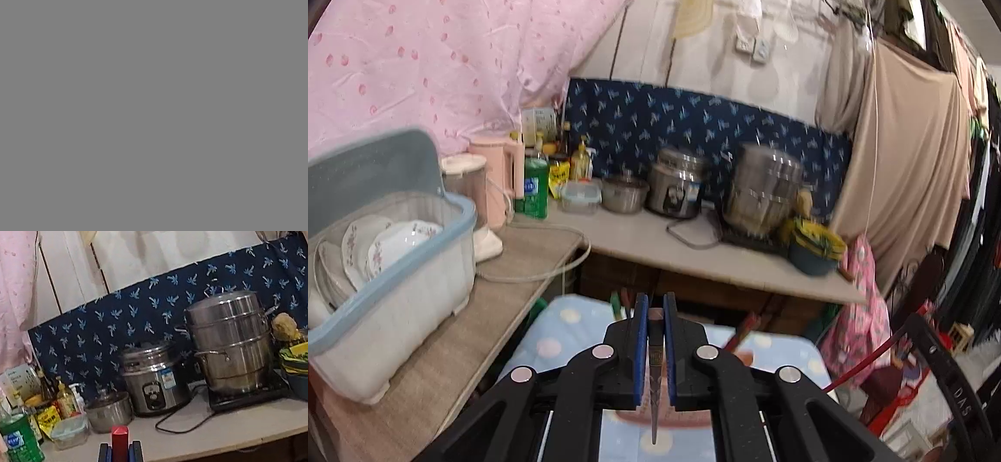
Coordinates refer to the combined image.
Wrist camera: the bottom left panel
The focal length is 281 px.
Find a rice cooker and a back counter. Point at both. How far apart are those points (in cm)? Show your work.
Rice cooker: at (153, 376), depth ≈ 101.7 cm
Back counter: at (254, 428), depth ≈ 71.6 cm
Difference in the image plane ≈ 29.9 cm
Depth difference = 101.7 − 71.6 = 30.1 cm
Total distance = √(difference in the image plane² + depth difference²) = √(29.9² + 30.1²) = 42.4 cm
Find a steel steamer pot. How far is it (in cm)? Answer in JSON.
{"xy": [230, 342], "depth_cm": 82.4}
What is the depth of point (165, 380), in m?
1.02
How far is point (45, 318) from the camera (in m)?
1.47
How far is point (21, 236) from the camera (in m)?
1.25
